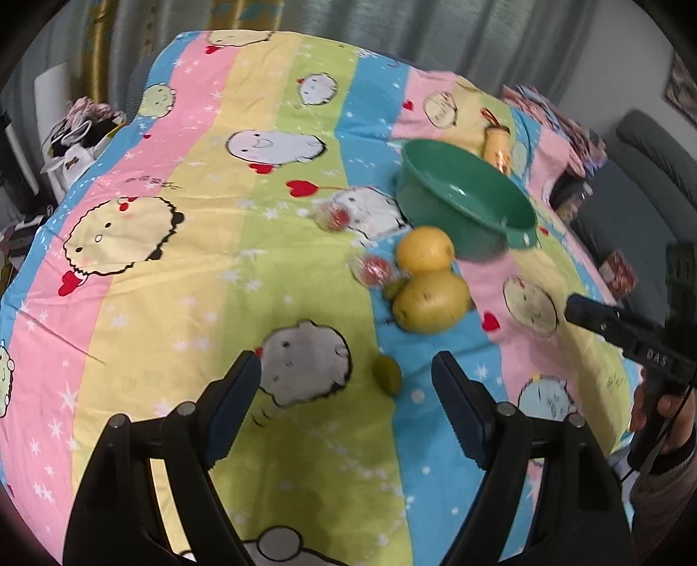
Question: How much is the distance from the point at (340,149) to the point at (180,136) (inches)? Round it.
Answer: Approx. 12 in.

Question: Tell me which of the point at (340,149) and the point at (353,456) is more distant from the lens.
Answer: The point at (340,149).

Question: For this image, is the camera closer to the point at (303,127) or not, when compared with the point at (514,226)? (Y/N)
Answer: N.

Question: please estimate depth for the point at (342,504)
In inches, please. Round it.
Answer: Approx. 5 in.

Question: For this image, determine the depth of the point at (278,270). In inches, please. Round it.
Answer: Approx. 9 in.

